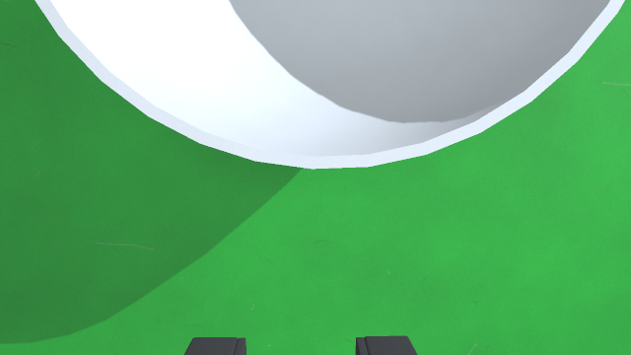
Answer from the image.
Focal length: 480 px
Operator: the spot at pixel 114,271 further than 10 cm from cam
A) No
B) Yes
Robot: B)
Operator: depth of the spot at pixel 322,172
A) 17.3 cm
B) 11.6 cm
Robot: A)
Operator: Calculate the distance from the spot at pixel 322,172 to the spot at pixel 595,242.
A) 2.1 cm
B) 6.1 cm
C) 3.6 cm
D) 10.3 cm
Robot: D)
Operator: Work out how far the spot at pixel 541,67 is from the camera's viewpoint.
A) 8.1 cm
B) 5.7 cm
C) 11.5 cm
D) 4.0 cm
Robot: C)
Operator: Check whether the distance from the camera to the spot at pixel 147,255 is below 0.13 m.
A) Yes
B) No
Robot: B)
